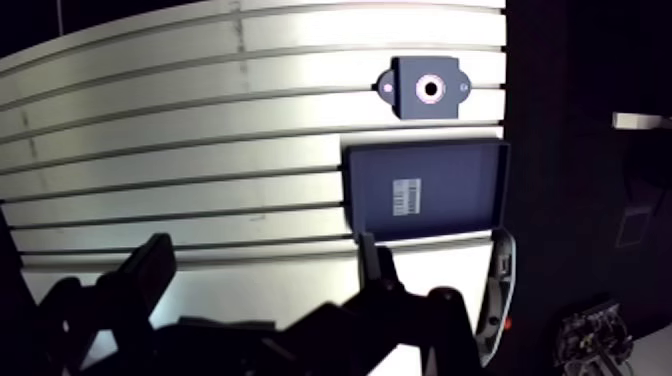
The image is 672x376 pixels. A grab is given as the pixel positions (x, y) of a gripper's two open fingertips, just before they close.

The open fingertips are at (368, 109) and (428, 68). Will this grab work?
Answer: No

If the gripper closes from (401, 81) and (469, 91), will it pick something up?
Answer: No

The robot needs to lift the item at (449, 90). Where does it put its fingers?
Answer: [[416, 49], [417, 122]]

